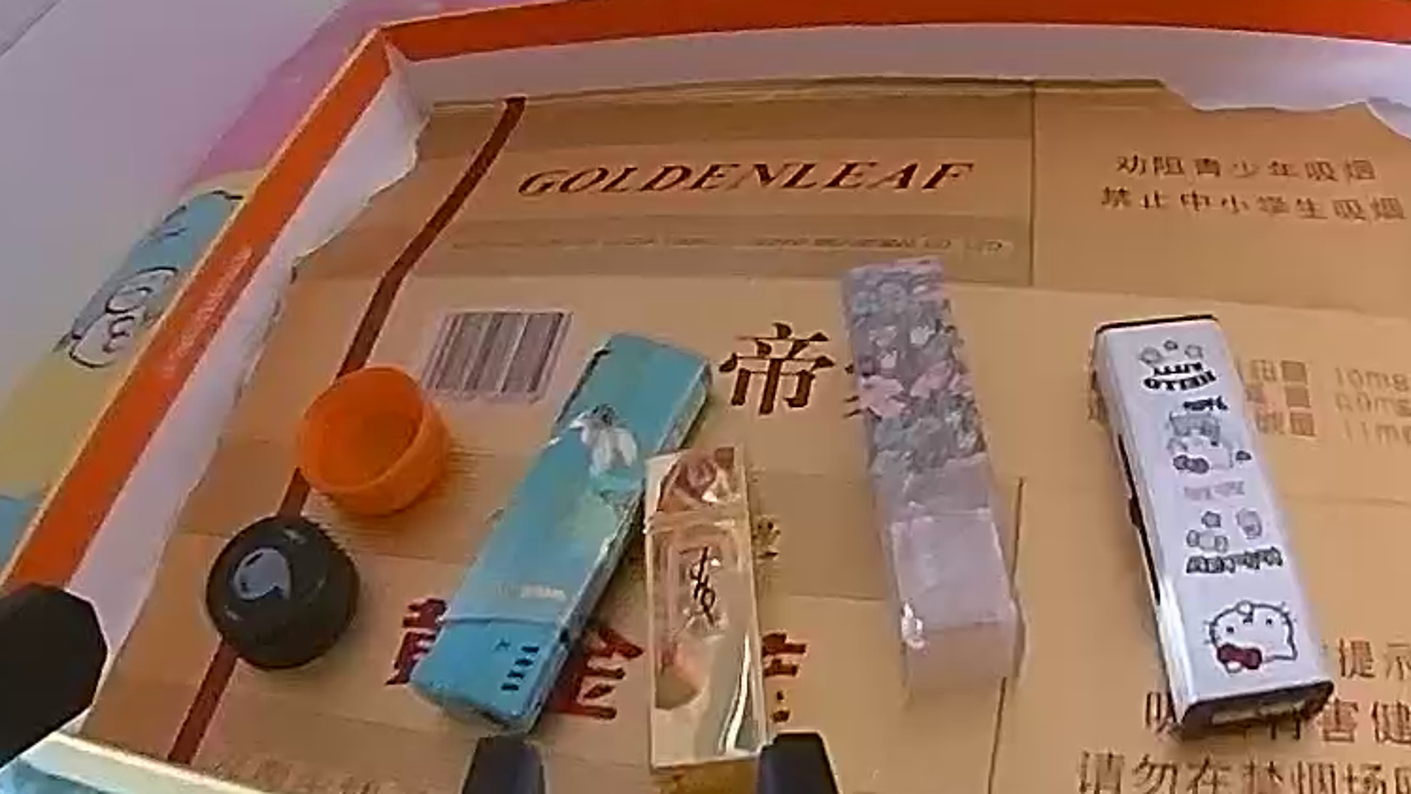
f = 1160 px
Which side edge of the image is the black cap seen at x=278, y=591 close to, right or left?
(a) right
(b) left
b
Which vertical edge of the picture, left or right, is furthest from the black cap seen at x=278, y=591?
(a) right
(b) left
a
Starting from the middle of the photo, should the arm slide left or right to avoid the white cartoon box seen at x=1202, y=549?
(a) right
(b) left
b
